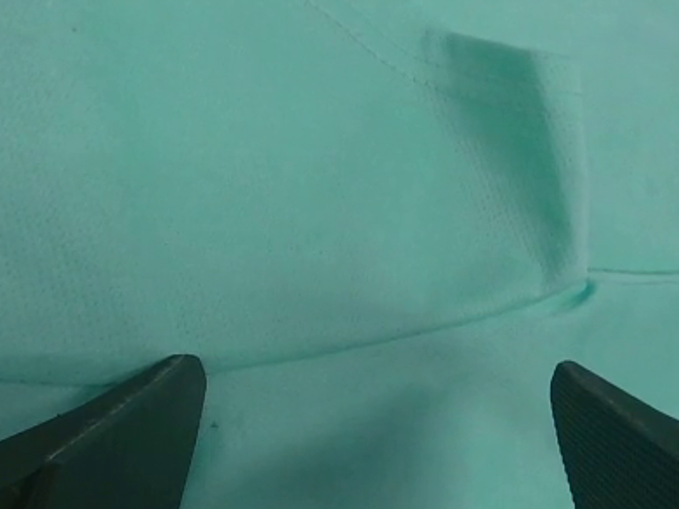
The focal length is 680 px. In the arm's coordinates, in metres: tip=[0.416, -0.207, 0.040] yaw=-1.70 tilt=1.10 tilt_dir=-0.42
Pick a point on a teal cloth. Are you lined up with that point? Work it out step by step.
Teal cloth: pixel (381, 143)
Spot straight below the gripper: (328, 377)
Offset right in the picture ≈ 0.012 m
Offset up in the picture ≈ 0.060 m
Picture right, in the arm's axes = (cos(yaw), sin(yaw)) = (cos(-1.70), sin(-1.70)) = (-0.129, -0.992)
Picture up, in the arm's axes = (-sin(yaw), cos(yaw)) = (0.992, -0.129)
Move = offset right · picture right + offset up · picture up = 0.012 · (-0.129, -0.992) + 0.060 · (0.992, -0.129) = (0.058, -0.020) m
New position = tip + move = (0.416, -0.207) + (0.058, -0.020) = (0.474, -0.227) m
Length of the move = √(0.058² + (-0.020)²) = 0.061 m
Lined up (within 0.02 m)? 0.061 ≥ 0.02, so no
